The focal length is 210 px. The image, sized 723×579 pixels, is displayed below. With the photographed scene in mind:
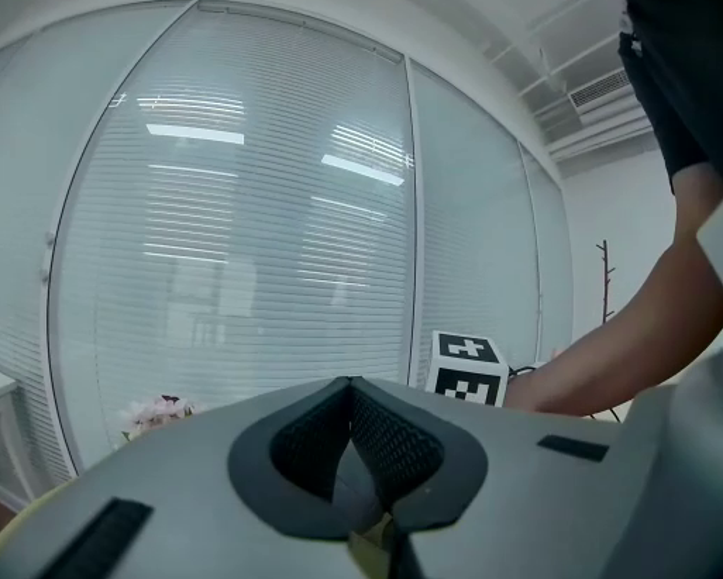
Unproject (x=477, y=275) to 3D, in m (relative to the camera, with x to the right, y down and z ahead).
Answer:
(0.503, -0.056, 0.871)

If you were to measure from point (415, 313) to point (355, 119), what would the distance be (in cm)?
71.8

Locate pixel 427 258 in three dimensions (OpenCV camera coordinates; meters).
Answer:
(0.236, -0.108, 0.739)

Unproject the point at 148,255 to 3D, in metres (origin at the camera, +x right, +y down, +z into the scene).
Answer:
(-0.510, -0.073, 0.372)

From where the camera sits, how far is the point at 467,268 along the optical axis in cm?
84.0

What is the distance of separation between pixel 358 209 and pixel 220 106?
0.543m

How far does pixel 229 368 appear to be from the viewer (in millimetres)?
461

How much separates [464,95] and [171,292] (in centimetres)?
175.4

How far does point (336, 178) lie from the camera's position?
594mm

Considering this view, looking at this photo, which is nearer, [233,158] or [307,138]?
[233,158]

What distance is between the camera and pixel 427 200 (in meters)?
0.749

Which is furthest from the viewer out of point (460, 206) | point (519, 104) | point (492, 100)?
point (519, 104)

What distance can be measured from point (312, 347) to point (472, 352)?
1.517 feet

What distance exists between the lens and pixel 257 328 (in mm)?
496

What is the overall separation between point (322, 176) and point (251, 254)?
1.007ft

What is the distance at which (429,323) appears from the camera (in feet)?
2.418

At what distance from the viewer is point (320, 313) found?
0.572 meters

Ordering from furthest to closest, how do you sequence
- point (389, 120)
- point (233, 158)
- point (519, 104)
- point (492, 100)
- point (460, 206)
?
point (519, 104) > point (492, 100) > point (460, 206) > point (389, 120) > point (233, 158)

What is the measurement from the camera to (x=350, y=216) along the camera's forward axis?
2.012ft

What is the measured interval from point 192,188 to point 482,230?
43.85 inches

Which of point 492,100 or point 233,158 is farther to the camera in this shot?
point 492,100

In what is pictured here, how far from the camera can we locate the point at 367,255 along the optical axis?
63.7 centimetres

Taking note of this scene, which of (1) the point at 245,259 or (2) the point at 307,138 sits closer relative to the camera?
(1) the point at 245,259
